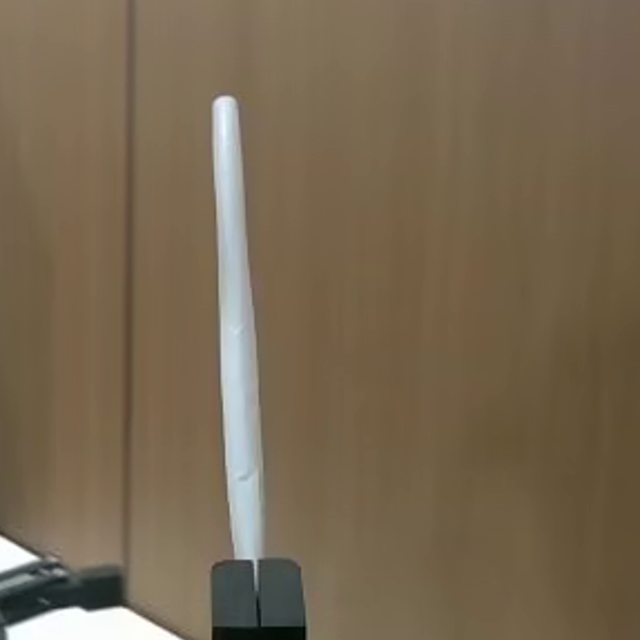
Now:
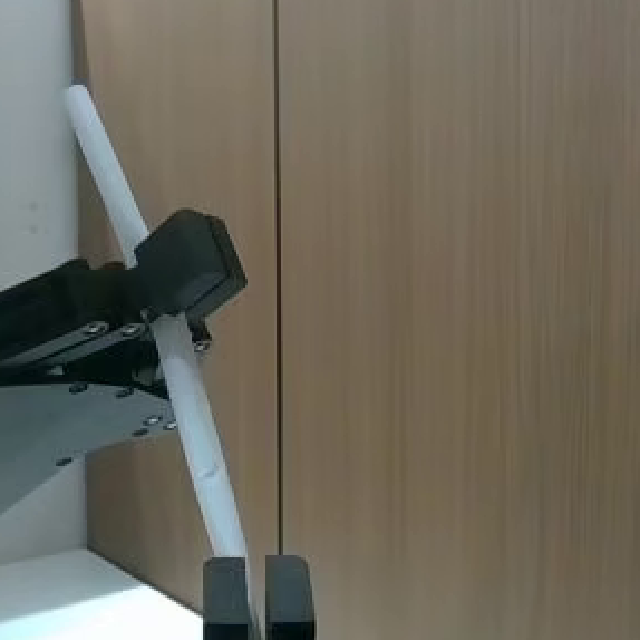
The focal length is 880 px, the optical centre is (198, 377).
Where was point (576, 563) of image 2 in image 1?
[386, 504]
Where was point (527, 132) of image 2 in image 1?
[355, 110]
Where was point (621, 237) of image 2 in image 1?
[430, 211]
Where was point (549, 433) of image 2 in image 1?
[366, 388]
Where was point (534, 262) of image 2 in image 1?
[357, 230]
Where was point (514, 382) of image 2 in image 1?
[337, 340]
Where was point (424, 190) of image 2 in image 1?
[264, 158]
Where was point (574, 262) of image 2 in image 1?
[391, 232]
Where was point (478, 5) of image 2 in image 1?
out of view
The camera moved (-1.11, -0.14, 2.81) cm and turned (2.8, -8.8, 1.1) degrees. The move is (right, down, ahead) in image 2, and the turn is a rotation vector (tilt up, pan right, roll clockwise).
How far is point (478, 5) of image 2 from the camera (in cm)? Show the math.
Match in image 1: out of view, so can't triangulate
Depth by eye ≈ 49.3 cm
